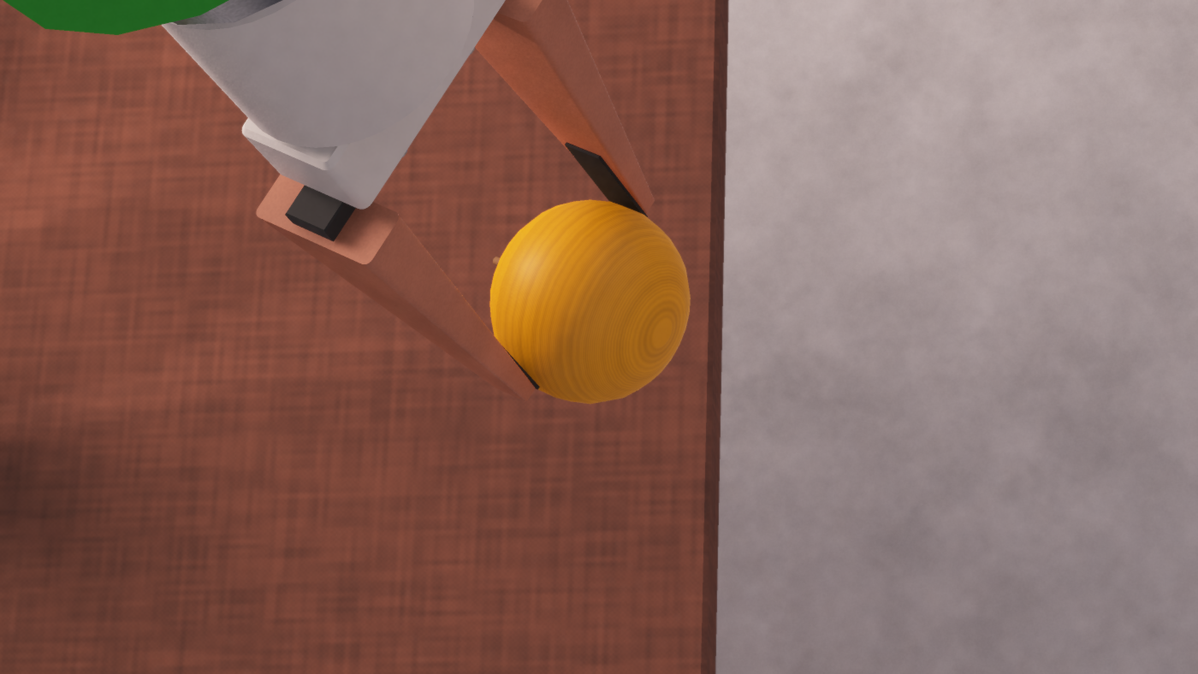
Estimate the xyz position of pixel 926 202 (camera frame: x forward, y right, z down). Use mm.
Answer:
(2199, 218, -90)

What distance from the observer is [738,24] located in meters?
2.272

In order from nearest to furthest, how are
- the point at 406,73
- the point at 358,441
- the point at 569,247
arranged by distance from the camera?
the point at 406,73
the point at 569,247
the point at 358,441

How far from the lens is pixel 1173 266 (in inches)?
84.80

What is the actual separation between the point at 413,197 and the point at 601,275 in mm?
395

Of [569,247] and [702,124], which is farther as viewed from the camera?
[702,124]

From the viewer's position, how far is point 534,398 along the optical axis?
4.285ft

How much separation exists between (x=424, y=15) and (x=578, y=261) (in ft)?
0.475

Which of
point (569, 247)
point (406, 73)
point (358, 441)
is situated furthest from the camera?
point (358, 441)

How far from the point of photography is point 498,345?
0.953 m

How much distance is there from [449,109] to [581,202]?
15.11 inches

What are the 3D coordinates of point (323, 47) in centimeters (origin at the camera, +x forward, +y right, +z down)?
(82.1, -6.9, -7.2)

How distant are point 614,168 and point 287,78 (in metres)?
0.165

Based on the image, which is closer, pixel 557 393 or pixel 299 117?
pixel 299 117

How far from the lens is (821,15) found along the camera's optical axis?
2.265 metres

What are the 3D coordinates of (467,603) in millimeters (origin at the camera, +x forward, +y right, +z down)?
(1278, -51, 103)

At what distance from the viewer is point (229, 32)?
0.811 meters

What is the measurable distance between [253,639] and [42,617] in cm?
8.7

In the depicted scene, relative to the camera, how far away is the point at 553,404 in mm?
1304

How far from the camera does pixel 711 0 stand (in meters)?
1.361

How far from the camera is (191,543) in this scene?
1.306m

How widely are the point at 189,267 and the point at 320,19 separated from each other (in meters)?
0.551

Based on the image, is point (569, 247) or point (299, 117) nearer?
point (299, 117)
